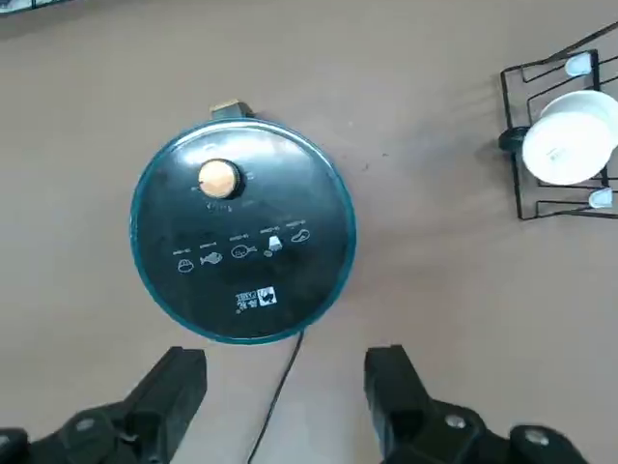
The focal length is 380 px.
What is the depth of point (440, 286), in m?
0.602
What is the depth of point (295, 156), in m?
0.330
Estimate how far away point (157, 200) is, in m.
0.339
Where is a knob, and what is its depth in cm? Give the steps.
Pixel: (217, 179)
Endpoints: (198, 176), (236, 182)
Size in pixels = sqrt((236 - 198)^2 + (182 - 176)^2) = 38 px
Actual size ≈ 3.3 cm
Distance from the camera = focal length * actual size / size in pixels = 380 * 3.3 / 38 = 33.0 cm
